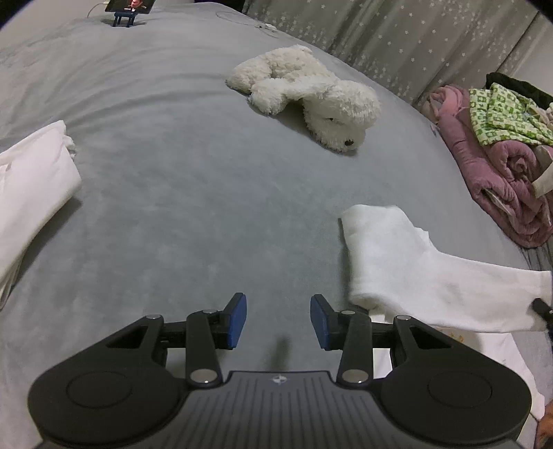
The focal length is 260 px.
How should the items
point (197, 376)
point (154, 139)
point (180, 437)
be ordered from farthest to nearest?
point (154, 139), point (197, 376), point (180, 437)

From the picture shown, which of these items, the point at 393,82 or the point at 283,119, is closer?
the point at 283,119

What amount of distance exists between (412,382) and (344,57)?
2.32 meters

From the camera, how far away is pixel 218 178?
25.8 centimetres

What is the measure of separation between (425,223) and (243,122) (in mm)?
347

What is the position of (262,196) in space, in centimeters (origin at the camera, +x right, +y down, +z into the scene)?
(-1.7, -4.5, 27.0)

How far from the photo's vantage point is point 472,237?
487mm

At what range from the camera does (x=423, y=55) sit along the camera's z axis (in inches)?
58.01

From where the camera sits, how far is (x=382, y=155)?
0.48 m

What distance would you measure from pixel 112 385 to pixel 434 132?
1.32 metres

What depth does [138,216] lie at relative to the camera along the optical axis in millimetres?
195

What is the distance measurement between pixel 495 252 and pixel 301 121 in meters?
0.63

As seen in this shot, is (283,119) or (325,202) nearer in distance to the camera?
(325,202)

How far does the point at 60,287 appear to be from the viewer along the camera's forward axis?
0.14m

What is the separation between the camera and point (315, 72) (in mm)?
381

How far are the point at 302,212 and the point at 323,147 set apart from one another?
0.540 feet

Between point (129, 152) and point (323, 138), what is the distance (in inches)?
11.31

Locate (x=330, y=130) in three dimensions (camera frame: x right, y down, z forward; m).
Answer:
(0.083, -0.174, 0.380)

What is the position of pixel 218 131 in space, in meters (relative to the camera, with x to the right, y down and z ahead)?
(-0.077, -0.137, 0.303)

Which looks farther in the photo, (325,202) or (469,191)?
(469,191)

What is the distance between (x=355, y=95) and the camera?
1.112ft

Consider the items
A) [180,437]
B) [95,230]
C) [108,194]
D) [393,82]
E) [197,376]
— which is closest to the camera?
[180,437]

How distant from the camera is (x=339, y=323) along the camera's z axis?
10.5cm
